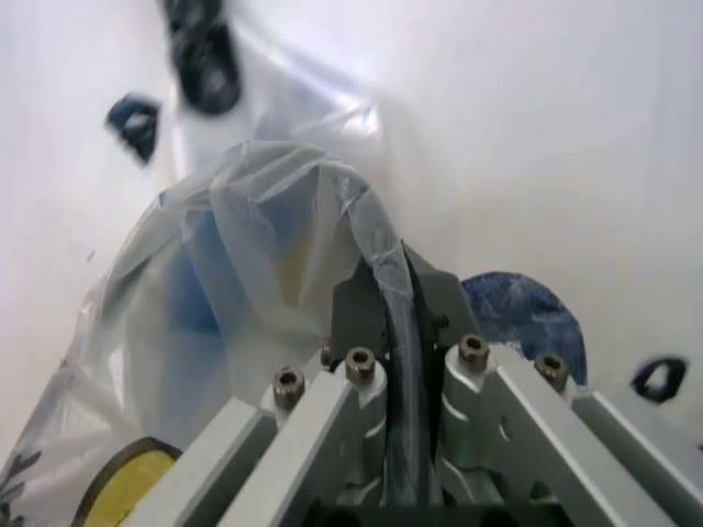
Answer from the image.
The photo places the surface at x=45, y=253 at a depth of 442mm.
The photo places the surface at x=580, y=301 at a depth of 397mm.
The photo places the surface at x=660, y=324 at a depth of 398mm.
